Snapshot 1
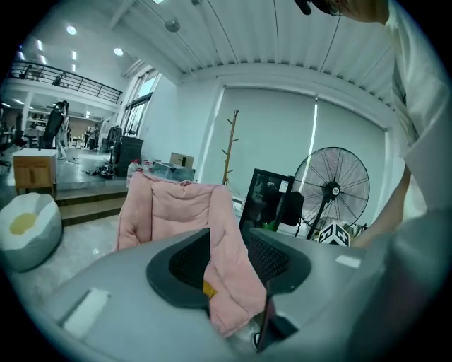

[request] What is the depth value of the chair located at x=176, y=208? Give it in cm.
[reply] 57.4 centimetres.
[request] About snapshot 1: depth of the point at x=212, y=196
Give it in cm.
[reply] 72.6 centimetres.
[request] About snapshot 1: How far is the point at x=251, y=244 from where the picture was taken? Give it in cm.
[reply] 9.0 centimetres.
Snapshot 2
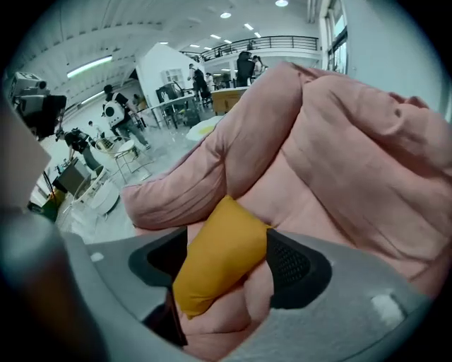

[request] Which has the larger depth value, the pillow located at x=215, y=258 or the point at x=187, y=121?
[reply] The point at x=187, y=121.
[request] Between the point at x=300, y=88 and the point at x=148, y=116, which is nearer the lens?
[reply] The point at x=300, y=88.
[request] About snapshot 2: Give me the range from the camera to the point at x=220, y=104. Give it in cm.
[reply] 171.2 centimetres.
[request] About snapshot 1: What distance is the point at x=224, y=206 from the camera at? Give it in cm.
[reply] 67.7 centimetres.
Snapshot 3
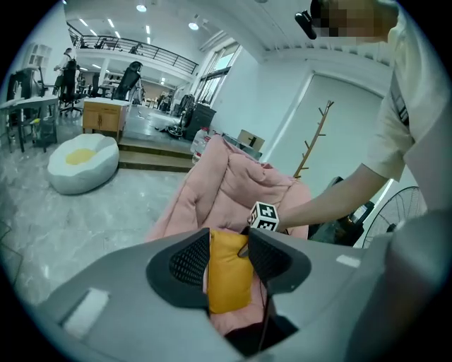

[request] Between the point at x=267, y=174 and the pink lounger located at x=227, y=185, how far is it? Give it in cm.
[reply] 20.6 centimetres.
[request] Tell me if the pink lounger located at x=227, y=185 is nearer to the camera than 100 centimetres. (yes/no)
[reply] Yes.
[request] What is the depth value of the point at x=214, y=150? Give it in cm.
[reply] 45.8 centimetres.
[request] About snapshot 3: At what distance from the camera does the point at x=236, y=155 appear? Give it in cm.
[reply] 52.5 centimetres.
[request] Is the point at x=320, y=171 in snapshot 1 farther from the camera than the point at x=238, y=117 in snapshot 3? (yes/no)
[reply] No.
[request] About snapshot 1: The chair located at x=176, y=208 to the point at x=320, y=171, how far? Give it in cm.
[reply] 196.7 centimetres.
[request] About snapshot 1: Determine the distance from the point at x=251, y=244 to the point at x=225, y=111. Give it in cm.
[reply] 219.9 centimetres.
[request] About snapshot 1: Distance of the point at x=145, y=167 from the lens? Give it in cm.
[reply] 168.3 centimetres.
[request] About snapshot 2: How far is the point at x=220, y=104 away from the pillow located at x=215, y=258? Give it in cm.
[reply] 212.9 centimetres.
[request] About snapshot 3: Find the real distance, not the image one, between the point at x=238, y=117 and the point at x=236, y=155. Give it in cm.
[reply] 196.9 centimetres.
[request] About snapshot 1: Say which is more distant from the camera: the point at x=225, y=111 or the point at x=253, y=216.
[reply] The point at x=225, y=111.
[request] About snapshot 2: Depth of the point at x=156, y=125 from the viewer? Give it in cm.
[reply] 321.0 centimetres.
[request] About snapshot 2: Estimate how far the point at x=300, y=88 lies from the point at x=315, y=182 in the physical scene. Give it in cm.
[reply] 20.1 centimetres.
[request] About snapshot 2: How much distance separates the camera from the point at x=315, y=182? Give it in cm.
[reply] 14.7 centimetres.
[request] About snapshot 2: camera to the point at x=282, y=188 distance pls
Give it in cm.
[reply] 21.4 centimetres.
